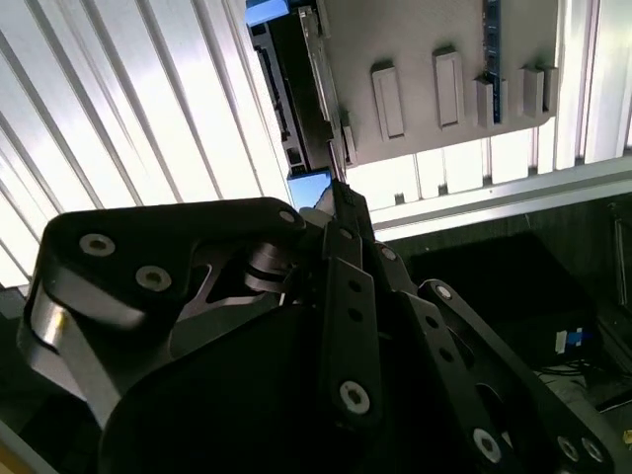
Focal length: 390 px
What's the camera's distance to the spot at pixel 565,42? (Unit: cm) 28.9
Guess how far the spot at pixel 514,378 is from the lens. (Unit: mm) 95
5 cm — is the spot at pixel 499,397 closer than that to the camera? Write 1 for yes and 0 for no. 0
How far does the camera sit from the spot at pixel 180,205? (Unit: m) 0.095
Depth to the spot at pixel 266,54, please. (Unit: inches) 6.3
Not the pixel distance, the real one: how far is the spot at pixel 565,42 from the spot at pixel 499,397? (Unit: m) 0.303
